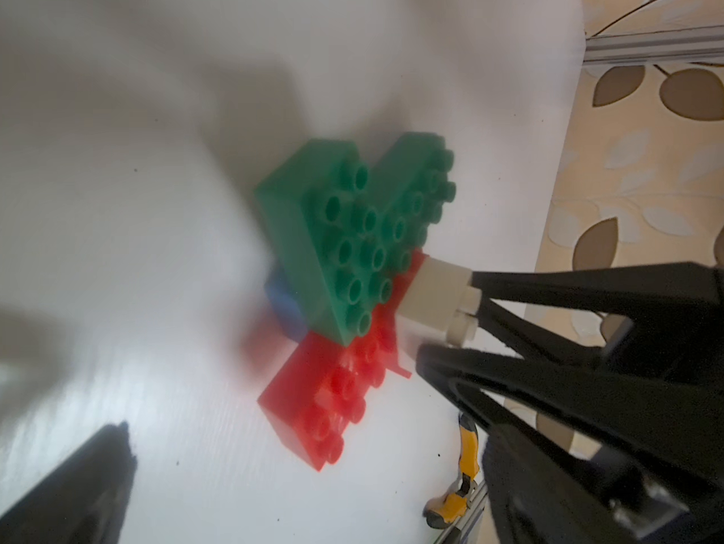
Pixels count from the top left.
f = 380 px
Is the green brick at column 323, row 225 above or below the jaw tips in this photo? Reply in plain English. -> In the photo, the green brick at column 323, row 225 is above the jaw tips.
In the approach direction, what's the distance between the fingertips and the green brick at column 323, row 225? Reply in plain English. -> Around 4.7 cm to go.
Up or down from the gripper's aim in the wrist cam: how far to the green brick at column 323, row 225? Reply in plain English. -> Around 3.4 cm up, I think.
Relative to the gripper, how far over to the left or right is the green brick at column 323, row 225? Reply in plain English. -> Close to 0.5 cm to the right.
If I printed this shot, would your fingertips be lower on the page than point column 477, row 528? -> No.
